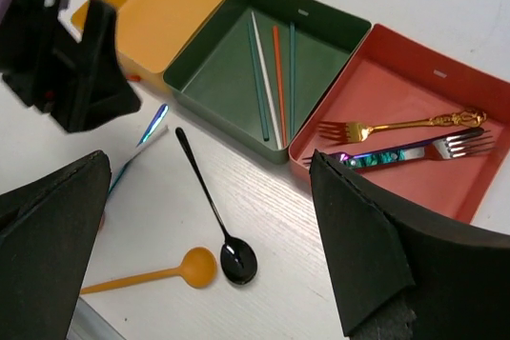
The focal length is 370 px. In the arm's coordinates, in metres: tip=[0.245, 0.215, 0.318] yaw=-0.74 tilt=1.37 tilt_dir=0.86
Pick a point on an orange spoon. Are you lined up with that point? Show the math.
Orange spoon: pixel (198, 266)
Spot straight below the gripper: (263, 258)
Gap right in the image ≈ -0.071 m
Gap up in the image ≈ -0.008 m
Image right, in the arm's axes = (cos(yaw), sin(yaw)) = (cos(-0.74), sin(-0.74)) = (0.738, -0.674)
Image up, in the arm's axes = (-sin(yaw), cos(yaw)) = (0.674, 0.738)
Move = gap right × image right + gap up × image up = -0.071 × (0.738, -0.674) + (-0.008) × (0.674, 0.738) = (-0.058, 0.042) m
Target = tip + move = (0.245, 0.215) + (-0.058, 0.042) = (0.187, 0.257) m
Distance to move = √((-0.058)² + 0.042²) = 0.072 m
Lined up (within 0.02 m)? 0.072 ≥ 0.02, so no
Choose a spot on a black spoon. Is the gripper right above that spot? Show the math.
Black spoon: pixel (238, 260)
Spot straight below the gripper: (263, 258)
Gap right in the image ≈ -0.026 m
Gap up in the image ≈ -0.004 m
Image right, in the arm's axes = (cos(yaw), sin(yaw)) = (cos(-0.74), sin(-0.74)) = (0.738, -0.674)
Image up, in the arm's axes = (-sin(yaw), cos(yaw)) = (0.674, 0.738)
Move = gap right × image right + gap up × image up = -0.026 × (0.738, -0.674) + (-0.004) × (0.674, 0.738) = (-0.022, 0.015) m
Target = tip + move = (0.245, 0.215) + (-0.022, 0.015) = (0.223, 0.230) m
Distance to move = √((-0.022)² + 0.015²) = 0.027 m
Lined up (within 0.02 m)? 0.027 ≥ 0.02, so no
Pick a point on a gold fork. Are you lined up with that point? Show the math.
Gold fork: pixel (342, 132)
Spot straight below the gripper: (263, 258)
Gap right in the image ≈ 0.103 m
Gap up in the image ≈ 0.141 m
Image right, in the arm's axes = (cos(yaw), sin(yaw)) = (cos(-0.74), sin(-0.74)) = (0.738, -0.674)
Image up, in the arm's axes = (-sin(yaw), cos(yaw)) = (0.674, 0.738)
Move = gap right × image right + gap up × image up = 0.103 × (0.738, -0.674) + 0.141 × (0.674, 0.738) = (0.171, 0.035) m
Target = tip + move = (0.245, 0.215) + (0.171, 0.035) = (0.416, 0.250) m
Distance to move = √(0.171² + 0.035²) = 0.175 m
Lined up (within 0.02 m)? 0.175 ≥ 0.02, so no
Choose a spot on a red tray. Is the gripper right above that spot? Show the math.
Red tray: pixel (395, 80)
Spot straight below the gripper: (263, 258)
Gap right in the image ≈ 0.178 m
Gap up in the image ≈ 0.211 m
Image right, in the arm's axes = (cos(yaw), sin(yaw)) = (cos(-0.74), sin(-0.74)) = (0.738, -0.674)
Image up, in the arm's axes = (-sin(yaw), cos(yaw)) = (0.674, 0.738)
Move = gap right × image right + gap up × image up = 0.178 × (0.738, -0.674) + 0.211 × (0.674, 0.738) = (0.274, 0.036) m
Target = tip + move = (0.245, 0.215) + (0.274, 0.036) = (0.519, 0.251) m
Distance to move = √(0.274² + 0.036²) = 0.276 m
Lined up (within 0.02 m)? 0.276 ≥ 0.02, so no
